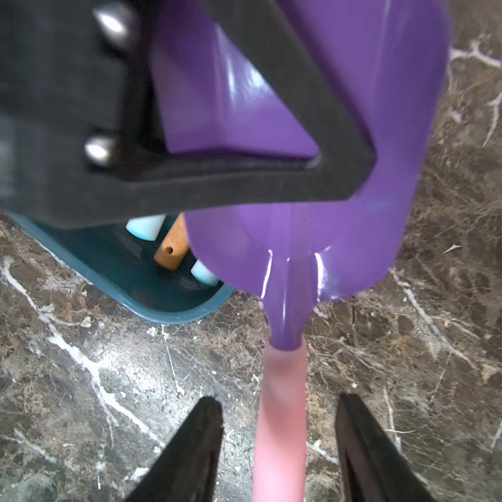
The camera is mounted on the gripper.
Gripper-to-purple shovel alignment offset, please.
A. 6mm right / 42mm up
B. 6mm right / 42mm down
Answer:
A. 6mm right / 42mm up
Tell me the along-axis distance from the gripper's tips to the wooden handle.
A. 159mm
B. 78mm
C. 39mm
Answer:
A. 159mm
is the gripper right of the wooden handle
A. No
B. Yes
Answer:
B. Yes
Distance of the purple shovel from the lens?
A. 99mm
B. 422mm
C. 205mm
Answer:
A. 99mm
